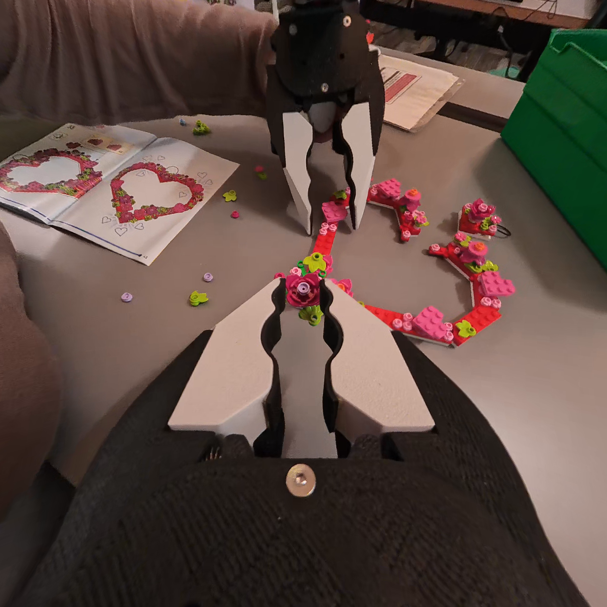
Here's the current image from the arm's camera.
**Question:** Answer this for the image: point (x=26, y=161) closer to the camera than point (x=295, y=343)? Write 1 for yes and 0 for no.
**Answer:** 0

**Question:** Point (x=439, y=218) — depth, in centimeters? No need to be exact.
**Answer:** 28 centimetres

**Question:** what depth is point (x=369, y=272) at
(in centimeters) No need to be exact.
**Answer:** 24 centimetres

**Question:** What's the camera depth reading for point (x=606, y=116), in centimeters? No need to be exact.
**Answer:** 23 centimetres

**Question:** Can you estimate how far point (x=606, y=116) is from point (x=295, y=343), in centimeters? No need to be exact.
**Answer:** 35 centimetres

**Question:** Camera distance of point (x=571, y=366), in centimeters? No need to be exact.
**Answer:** 20 centimetres

